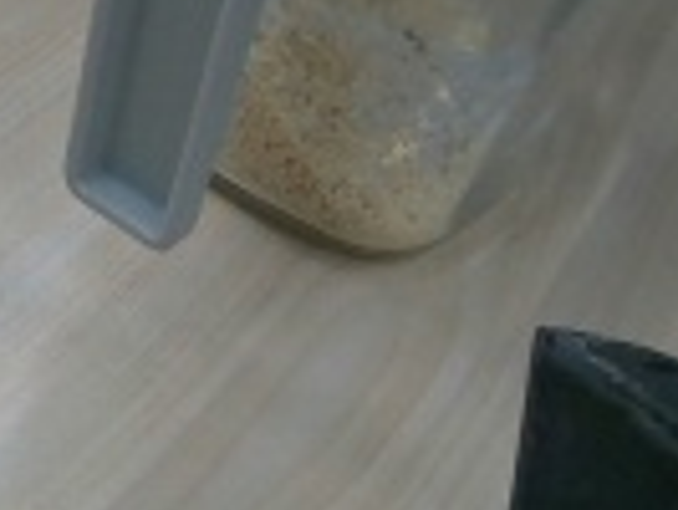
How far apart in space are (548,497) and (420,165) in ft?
0.33

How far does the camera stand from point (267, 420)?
178 millimetres

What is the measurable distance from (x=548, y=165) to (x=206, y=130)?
0.10m

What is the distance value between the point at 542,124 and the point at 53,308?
4.54 inches

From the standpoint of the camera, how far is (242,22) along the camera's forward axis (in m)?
0.14

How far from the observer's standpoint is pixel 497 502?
18.0 centimetres

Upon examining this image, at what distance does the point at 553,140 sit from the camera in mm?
245

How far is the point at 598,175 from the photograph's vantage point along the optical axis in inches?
9.50

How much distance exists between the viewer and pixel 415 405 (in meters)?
0.19

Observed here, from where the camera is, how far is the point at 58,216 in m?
0.20

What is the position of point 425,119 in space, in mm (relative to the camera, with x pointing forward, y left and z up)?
(186, -12, 21)

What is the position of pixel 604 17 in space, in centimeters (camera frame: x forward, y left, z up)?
(28.2, -5.8, 5.4)

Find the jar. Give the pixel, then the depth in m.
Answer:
(395, 89), 0.182 m

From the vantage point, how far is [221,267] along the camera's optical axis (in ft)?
0.65

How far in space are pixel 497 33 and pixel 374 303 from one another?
0.05 meters
